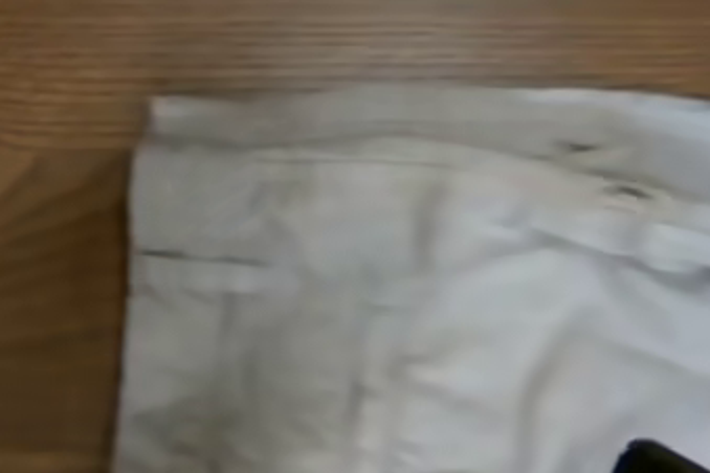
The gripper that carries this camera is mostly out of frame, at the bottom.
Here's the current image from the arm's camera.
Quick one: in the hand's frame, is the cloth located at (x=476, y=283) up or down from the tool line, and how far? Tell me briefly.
Move the gripper 7.3 centimeters down.

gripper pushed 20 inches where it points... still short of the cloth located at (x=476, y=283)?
No.

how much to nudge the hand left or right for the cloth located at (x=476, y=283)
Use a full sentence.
The TCP must translate sideways to align with the cloth located at (x=476, y=283), by 7.1 centimeters right.

